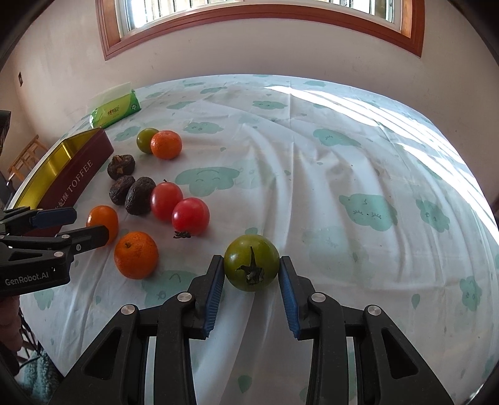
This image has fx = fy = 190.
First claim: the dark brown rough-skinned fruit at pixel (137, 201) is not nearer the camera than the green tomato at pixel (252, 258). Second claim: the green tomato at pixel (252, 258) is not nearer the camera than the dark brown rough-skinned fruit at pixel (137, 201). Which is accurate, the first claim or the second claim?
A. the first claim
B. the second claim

A. the first claim

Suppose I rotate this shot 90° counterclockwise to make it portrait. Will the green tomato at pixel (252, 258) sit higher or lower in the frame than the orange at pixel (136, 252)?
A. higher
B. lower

A. higher

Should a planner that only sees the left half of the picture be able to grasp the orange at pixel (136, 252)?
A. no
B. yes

B. yes

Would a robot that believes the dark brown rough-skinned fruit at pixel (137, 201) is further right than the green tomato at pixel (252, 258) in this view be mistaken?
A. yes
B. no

A. yes

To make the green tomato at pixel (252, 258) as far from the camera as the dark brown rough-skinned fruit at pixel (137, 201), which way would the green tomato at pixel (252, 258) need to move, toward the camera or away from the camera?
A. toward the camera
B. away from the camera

B. away from the camera

